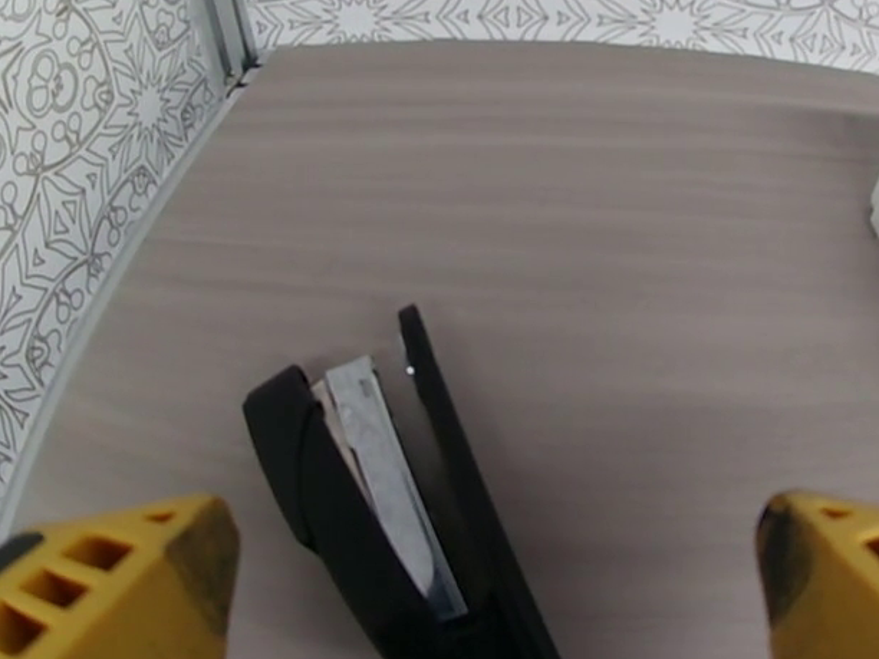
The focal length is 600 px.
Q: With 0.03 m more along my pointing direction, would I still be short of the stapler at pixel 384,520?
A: Yes.
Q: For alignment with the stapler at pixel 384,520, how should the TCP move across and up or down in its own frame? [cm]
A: 3.2 cm left; 5.9 cm down.
